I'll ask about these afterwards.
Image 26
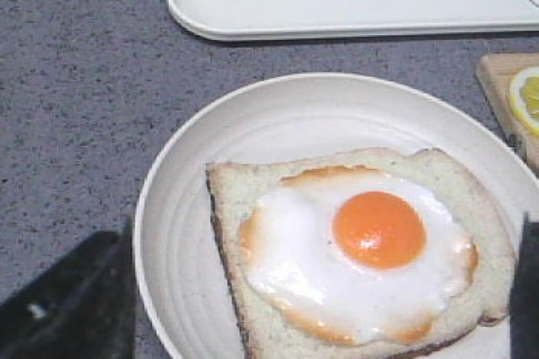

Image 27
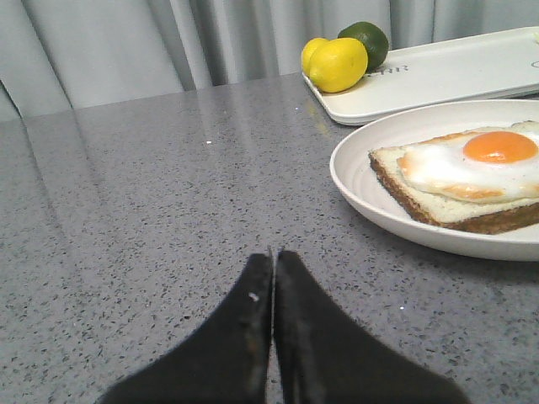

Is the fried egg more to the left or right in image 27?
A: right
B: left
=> A
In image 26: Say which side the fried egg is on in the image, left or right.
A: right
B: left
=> A
